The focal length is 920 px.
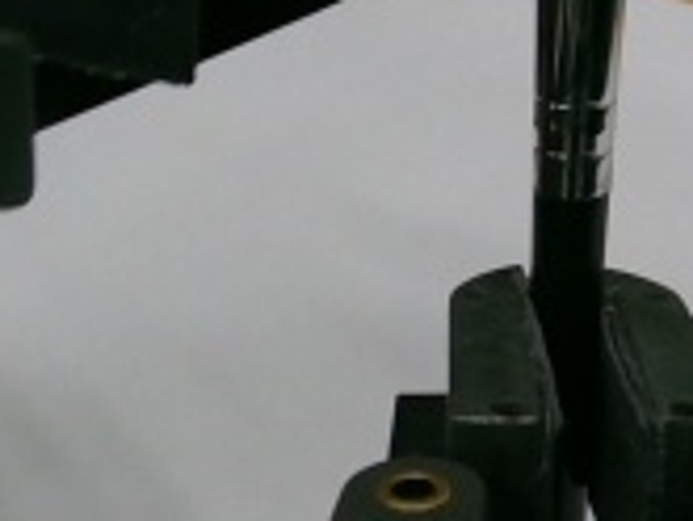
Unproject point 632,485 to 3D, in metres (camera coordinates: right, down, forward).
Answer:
(0.025, 0.020, 0.077)

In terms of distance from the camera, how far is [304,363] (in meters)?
0.32

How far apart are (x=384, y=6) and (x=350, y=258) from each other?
0.26 meters

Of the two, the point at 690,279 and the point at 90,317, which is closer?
the point at 690,279

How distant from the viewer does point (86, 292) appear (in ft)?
1.24

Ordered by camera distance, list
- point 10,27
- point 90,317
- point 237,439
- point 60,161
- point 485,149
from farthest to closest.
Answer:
point 60,161 → point 485,149 → point 90,317 → point 237,439 → point 10,27

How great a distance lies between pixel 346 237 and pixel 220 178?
0.09 m

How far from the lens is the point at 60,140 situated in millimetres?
500

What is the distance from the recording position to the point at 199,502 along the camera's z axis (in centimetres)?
27.7

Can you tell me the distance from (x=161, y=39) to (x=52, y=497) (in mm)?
170

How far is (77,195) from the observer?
447 millimetres

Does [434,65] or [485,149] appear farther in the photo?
[434,65]

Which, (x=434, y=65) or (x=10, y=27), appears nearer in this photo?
(x=10, y=27)

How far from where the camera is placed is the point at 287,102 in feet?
1.59

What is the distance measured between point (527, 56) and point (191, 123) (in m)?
0.18

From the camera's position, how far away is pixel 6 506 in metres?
0.29

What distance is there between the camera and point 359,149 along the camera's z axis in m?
0.43

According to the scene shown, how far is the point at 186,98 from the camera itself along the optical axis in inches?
20.14

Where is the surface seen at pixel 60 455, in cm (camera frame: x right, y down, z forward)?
(-9.0, 6.3, 30.6)

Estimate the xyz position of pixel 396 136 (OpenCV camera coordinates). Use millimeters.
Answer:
(25, -58, 431)

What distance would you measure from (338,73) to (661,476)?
0.45 metres

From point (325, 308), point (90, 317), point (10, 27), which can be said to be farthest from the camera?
point (90, 317)

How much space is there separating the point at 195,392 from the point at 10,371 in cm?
7.6
